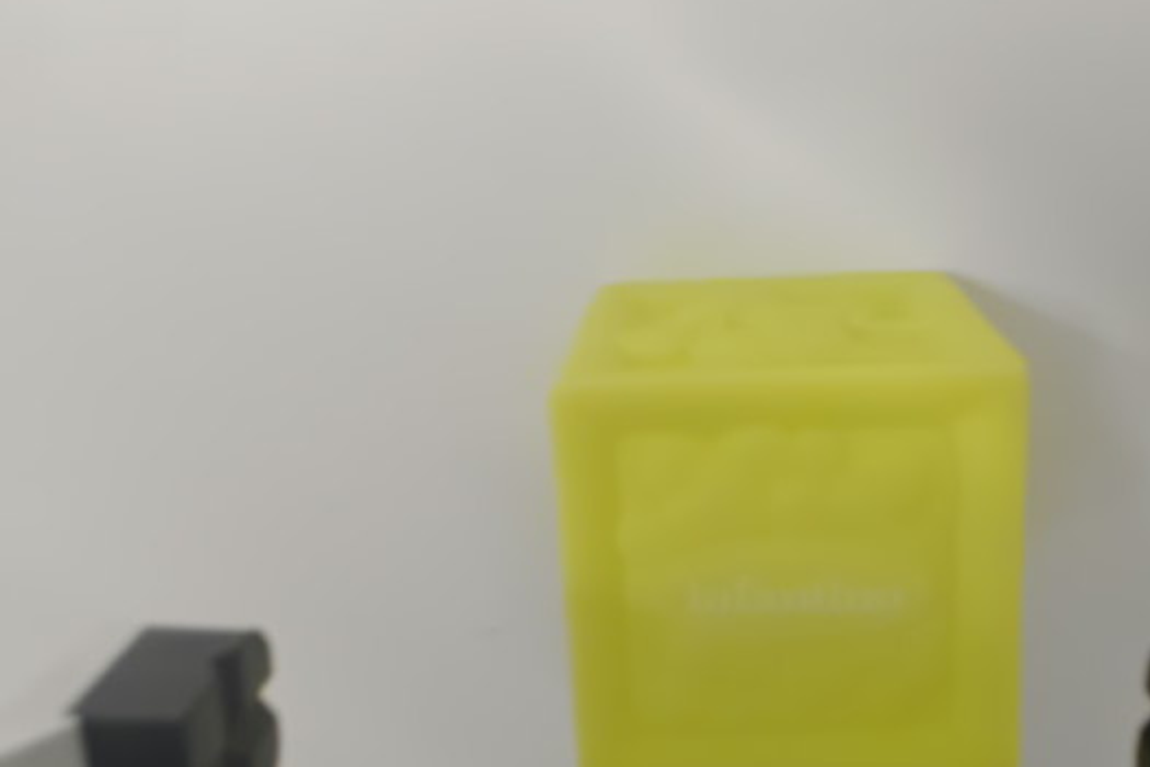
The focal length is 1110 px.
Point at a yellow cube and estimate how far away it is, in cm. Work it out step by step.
Pixel: (791, 454)
Edges: (565, 547), (1022, 528)
Size in the image = sqrt((1022 - 565)**2 + (547 - 528)**2) = 457 px
True size ~ 5.4 cm
Depth = focal length * true size / size in the image = 1110 * 5.4 / 457 = 13.1 cm
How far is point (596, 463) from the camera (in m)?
0.127
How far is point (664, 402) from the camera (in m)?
0.125
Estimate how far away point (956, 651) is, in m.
0.134
